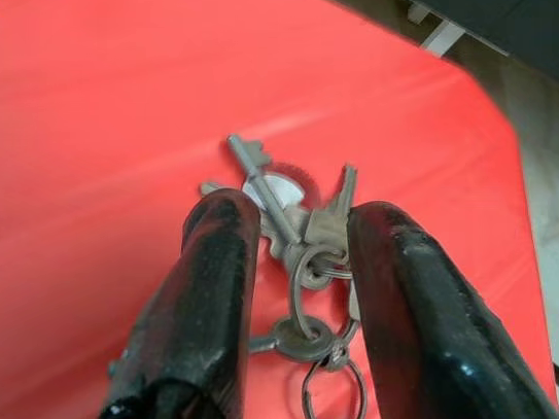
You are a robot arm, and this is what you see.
How far away from the viewer does the keys @ (299, 230) sit? Answer in a sentence. Answer: Measured from the camera, the keys @ (299, 230) is 15 cm away.
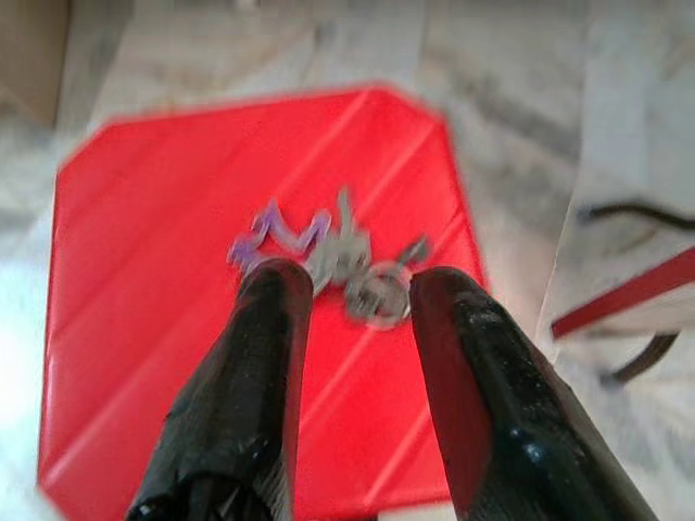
How far away from the viewer does the red stool @ (164, 272) sit? Answer in a sentence. Answer: Measured from the camera, the red stool @ (164, 272) is 27 cm away.
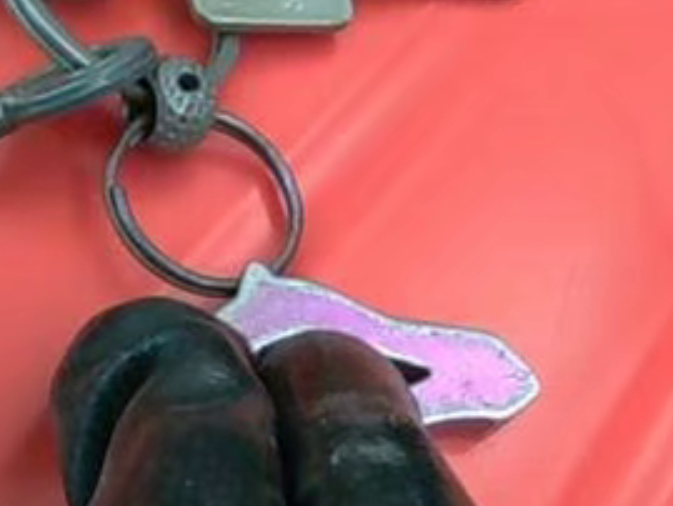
How far away from the viewer does the point at (529, 196) sit? Answer in a sentence. Answer: Measured from the camera, the point at (529, 196) is 14 cm away.
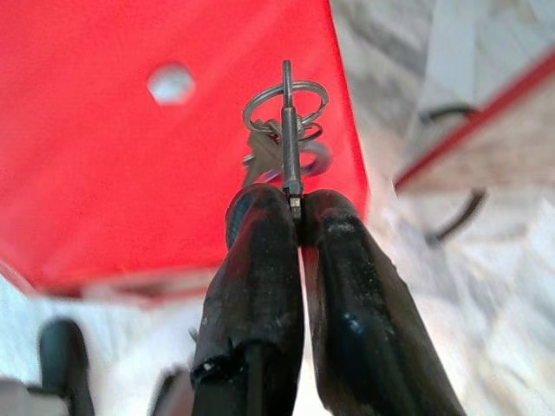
How far away from the viewer does the point at (173, 186) sit? Answer in a sentence. Answer: Measured from the camera, the point at (173, 186) is 25 cm away.
